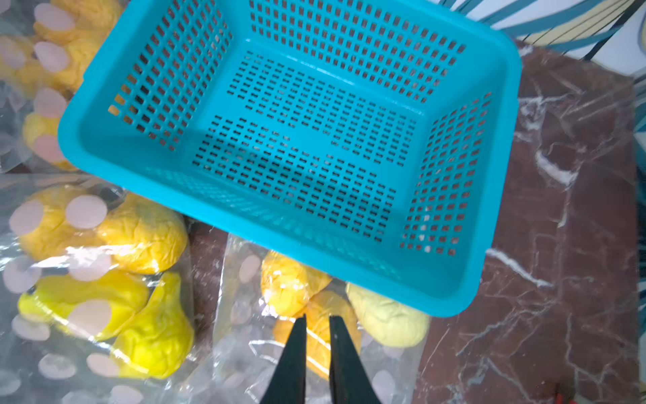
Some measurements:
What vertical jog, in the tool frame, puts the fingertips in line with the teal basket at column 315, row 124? Move 0.036 m up.
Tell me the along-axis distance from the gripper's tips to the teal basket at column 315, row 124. 0.253 m or so.
